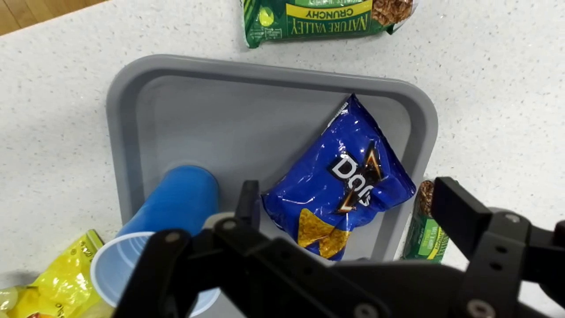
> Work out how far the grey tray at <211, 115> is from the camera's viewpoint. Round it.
The depth is 30 centimeters.
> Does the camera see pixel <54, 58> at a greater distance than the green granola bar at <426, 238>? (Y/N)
N
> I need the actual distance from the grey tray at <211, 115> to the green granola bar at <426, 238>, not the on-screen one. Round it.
About 27 centimeters.
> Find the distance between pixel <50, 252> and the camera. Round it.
Roughly 37 centimeters.
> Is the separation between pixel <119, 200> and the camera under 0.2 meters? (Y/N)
N
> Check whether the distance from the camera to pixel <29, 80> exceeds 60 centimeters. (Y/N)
N
